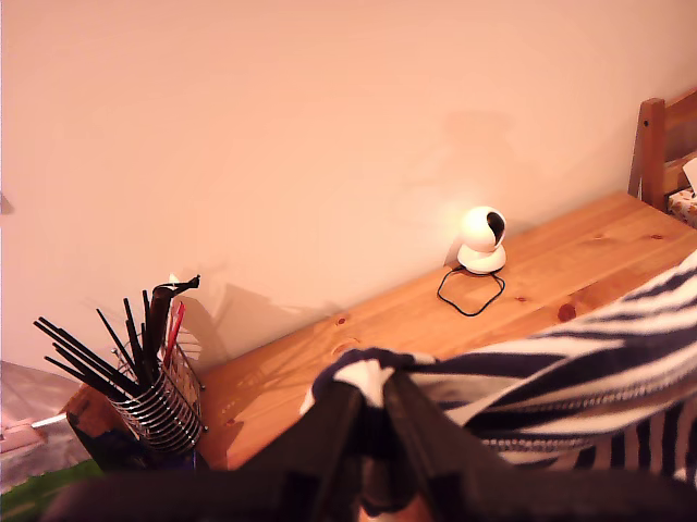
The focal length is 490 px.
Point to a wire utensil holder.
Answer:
[154, 396]

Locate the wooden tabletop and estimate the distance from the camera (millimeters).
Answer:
(545,272), 882 millimeters

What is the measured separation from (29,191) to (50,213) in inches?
1.43

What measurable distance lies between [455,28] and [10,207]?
0.65 meters

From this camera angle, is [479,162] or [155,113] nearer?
[155,113]

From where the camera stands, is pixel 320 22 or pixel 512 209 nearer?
pixel 320 22

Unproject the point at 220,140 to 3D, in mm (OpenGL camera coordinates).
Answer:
(-193, 180, -678)

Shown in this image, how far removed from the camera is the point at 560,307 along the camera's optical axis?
0.81 metres

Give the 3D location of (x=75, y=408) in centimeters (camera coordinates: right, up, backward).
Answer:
(-37.1, -17.9, -64.4)

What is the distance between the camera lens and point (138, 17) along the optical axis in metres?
0.57

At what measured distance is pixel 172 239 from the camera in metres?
0.73

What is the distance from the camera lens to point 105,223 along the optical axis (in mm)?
684

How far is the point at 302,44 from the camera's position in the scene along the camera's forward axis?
64.8 centimetres

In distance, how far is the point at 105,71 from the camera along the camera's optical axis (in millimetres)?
587

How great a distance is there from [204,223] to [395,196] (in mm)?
313

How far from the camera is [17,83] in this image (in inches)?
22.17

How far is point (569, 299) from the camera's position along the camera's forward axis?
32.34 inches

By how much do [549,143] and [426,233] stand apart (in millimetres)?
272

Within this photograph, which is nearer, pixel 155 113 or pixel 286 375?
pixel 155 113
